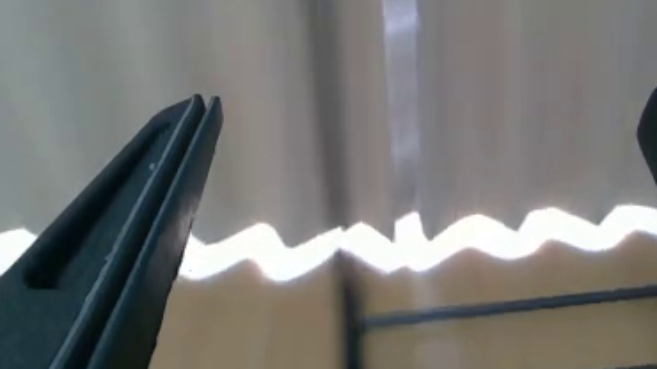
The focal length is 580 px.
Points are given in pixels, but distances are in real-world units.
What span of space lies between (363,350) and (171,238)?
859 millimetres

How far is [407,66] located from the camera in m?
0.977

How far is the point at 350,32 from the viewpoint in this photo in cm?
97.1

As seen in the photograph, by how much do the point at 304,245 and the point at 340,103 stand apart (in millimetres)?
307

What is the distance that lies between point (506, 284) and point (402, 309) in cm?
20.3

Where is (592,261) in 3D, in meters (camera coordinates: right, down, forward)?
(0.509, 0.149, 1.076)

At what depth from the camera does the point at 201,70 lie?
3.385ft

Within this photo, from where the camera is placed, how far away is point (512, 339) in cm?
96.0

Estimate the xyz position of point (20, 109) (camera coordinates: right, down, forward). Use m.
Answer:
(-0.561, -0.142, 1.108)

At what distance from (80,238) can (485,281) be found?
99.7cm

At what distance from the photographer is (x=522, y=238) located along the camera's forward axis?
1.136 metres

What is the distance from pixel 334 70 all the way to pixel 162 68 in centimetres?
30.5

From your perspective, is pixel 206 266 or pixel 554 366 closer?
pixel 554 366

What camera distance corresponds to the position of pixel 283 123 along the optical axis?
1.059 meters

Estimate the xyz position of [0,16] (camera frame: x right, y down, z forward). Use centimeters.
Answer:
(-55.0, -28.6, 100.9)

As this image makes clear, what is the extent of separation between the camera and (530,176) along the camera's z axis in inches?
42.25

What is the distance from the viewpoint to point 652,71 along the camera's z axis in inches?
37.08

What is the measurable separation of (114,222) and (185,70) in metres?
0.918

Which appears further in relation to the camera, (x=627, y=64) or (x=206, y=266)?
(x=206, y=266)

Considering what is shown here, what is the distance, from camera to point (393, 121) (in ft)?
3.405
